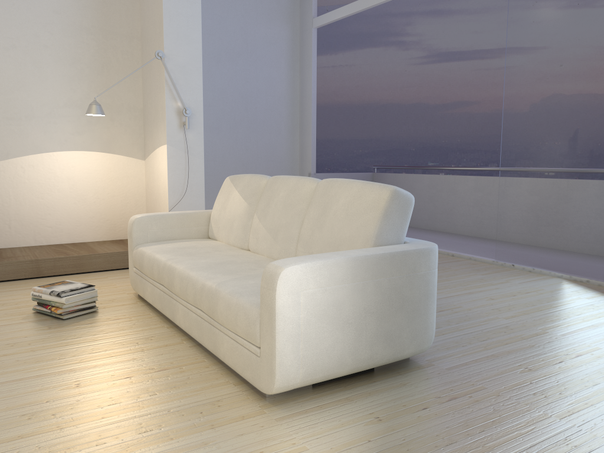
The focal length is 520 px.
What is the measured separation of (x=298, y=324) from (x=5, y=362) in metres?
1.49

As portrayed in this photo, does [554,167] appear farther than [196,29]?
No

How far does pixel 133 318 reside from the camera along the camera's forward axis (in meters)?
3.17

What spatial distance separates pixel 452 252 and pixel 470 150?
5149 mm

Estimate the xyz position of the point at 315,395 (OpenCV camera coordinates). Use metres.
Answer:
(0.06, 0.69, 2.13)

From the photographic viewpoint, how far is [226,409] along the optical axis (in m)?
2.01

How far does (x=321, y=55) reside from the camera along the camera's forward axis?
10532 mm

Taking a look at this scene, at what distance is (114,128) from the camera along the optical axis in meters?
5.07

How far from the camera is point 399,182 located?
7.49 metres

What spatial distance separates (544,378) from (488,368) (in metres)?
0.23

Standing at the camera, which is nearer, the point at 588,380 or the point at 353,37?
the point at 588,380

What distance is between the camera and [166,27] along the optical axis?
453cm

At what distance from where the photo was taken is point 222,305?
7.64 feet

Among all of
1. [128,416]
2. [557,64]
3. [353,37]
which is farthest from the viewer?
[353,37]

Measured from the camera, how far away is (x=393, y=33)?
33.0ft

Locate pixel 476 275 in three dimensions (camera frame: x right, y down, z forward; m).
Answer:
(1.46, 0.41, 4.39)

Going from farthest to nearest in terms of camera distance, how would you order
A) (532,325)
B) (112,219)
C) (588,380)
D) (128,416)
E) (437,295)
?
(112,219)
(437,295)
(532,325)
(588,380)
(128,416)

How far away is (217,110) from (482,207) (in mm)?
3568

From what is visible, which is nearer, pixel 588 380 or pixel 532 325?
pixel 588 380

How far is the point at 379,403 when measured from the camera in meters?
2.07

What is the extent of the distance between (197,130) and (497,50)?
696cm

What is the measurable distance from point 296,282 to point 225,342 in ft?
1.93

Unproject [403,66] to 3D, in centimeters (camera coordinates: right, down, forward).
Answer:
(196, -308, 1007)
